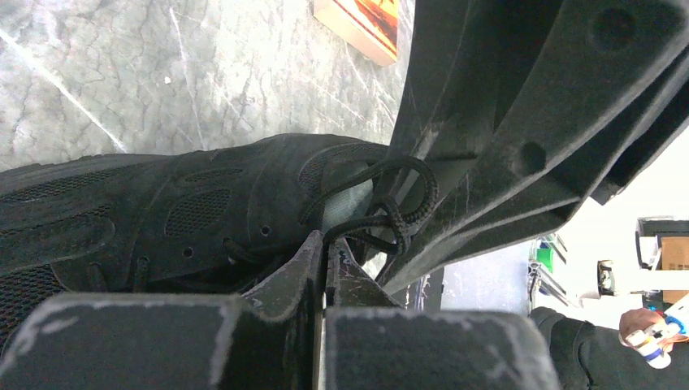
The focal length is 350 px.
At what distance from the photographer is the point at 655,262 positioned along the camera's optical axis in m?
1.954

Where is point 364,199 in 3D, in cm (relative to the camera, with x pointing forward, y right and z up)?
(14.8, 0.9, -0.1)

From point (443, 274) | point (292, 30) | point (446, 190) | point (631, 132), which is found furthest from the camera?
point (443, 274)

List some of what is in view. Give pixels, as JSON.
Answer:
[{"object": "lace", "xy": [383, 223]}]

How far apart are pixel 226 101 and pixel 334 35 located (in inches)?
5.70

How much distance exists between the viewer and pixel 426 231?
4.61 inches

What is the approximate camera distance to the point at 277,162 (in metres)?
0.161

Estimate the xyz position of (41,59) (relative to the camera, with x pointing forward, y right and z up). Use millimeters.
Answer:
(168, -147, 67)

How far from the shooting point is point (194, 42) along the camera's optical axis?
0.227 m

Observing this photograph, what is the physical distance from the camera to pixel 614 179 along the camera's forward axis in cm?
12.1

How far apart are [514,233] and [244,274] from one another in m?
0.108

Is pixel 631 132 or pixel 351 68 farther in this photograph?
pixel 351 68

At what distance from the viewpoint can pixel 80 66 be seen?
180mm

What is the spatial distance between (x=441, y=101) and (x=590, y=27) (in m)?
0.043

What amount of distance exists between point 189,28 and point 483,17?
0.204m

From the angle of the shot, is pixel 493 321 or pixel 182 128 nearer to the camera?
pixel 493 321

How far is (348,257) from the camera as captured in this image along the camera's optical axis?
0.365 ft

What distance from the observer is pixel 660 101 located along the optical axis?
8.2 centimetres
